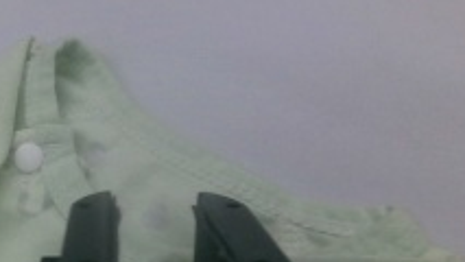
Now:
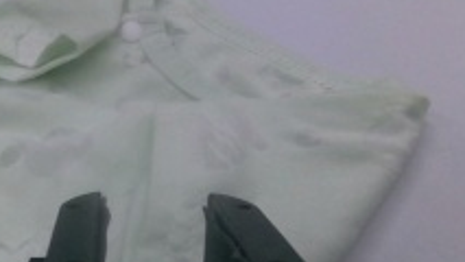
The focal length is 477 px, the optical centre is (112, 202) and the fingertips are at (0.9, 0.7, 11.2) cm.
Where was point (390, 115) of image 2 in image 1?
out of view
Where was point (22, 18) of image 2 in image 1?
out of view
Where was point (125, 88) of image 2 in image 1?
[24, 252]
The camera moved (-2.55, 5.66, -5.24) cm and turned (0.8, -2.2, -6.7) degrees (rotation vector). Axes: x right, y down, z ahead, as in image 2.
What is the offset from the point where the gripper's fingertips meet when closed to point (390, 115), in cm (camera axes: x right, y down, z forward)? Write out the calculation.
Same point in image 1: out of view, so can't triangulate
Depth: about 16.1 cm
Right of the camera = (x - centre x) * depth / focal length = (390 - 112) * 16.1 / 477 = 9.4 cm
Down from the camera = (y - centre y) * depth / focal length = (115 - 202) * 16.1 / 477 = -2.9 cm
From the fingertips = (right, down, depth) - fingertips = (9.4, -2.9, 16.1) - (0.9, 0.7, 11.2) = (8.5, -3.6, 4.9) cm
Between the fingers? no
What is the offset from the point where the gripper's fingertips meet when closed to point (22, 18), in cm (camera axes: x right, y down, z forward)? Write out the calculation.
Same point in image 1: out of view, so can't triangulate
Depth: about 20.6 cm
Right of the camera = (x - centre x) * depth / focal length = (22 - 112) * 20.6 / 477 = -3.9 cm
Down from the camera = (y - centre y) * depth / focal length = (18 - 202) * 20.6 / 477 = -7.9 cm
From the fingertips = (right, down, depth) - fingertips = (-3.9, -7.9, 20.6) - (0.9, 0.7, 11.2) = (-4.8, -8.6, 9.4) cm
Between the fingers? no
